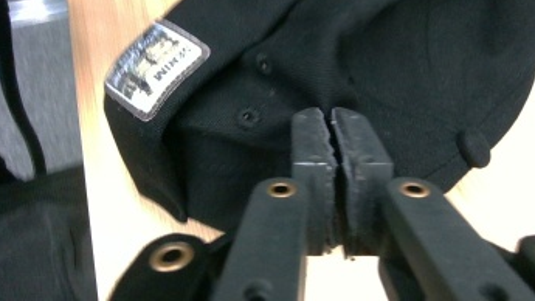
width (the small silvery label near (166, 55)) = 3.3 centimeters.
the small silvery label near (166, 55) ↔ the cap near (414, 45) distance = 11.7 centimeters.
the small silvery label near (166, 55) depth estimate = 11.7 centimeters.
